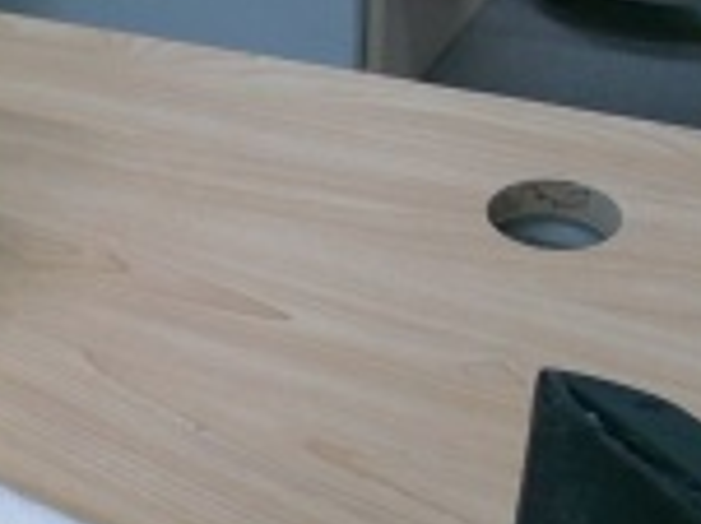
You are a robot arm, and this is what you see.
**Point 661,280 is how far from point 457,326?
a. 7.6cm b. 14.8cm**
a.

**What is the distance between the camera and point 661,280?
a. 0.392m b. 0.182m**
a.

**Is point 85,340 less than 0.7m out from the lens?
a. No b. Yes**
b.

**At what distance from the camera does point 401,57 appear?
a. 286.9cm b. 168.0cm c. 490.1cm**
b.

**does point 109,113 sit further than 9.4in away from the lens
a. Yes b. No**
a.

